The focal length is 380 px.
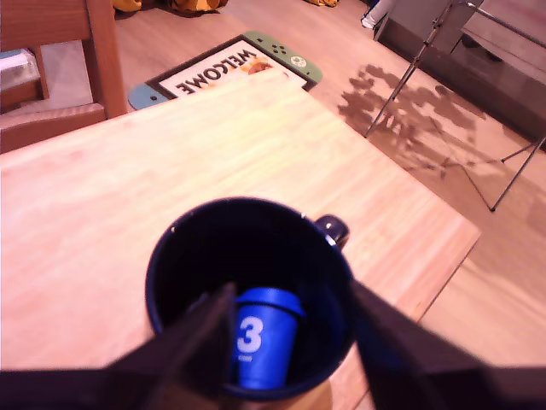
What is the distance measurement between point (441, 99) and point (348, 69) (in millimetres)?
529

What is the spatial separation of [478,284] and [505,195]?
57.6 cm

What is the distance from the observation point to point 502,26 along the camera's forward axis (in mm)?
1359

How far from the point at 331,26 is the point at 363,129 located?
85.9cm

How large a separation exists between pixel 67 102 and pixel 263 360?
137.0 cm

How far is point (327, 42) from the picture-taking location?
2.061m

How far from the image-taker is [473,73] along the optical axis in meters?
2.030

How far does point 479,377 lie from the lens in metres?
0.054

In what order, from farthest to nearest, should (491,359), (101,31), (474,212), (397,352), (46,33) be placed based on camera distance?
1. (474,212)
2. (491,359)
3. (101,31)
4. (46,33)
5. (397,352)

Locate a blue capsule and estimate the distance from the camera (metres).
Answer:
[263, 347], 0.155 metres

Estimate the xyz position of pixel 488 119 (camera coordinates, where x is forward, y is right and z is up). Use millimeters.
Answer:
(2047, 1125, 472)

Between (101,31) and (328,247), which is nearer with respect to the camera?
(328,247)

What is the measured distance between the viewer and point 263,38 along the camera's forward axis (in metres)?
1.868

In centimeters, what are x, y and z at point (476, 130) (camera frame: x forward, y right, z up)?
(194.1, 100.6, 39.2)

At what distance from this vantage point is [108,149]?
0.286 meters

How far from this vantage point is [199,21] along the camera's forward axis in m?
1.800

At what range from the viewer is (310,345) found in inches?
6.77

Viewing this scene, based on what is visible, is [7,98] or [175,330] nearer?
[175,330]
